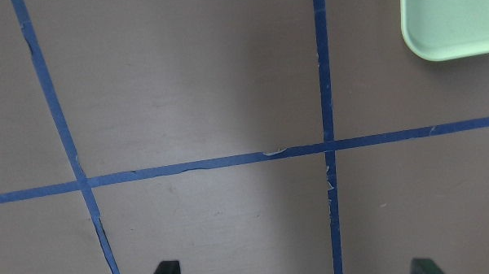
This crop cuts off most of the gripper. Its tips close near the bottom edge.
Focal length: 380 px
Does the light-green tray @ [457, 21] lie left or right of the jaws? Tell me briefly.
I'd say right.

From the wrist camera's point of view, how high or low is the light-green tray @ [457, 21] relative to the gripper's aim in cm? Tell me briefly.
It's 13.3 centimeters up.

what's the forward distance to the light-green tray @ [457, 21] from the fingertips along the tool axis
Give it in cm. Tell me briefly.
20.3 centimeters ahead.

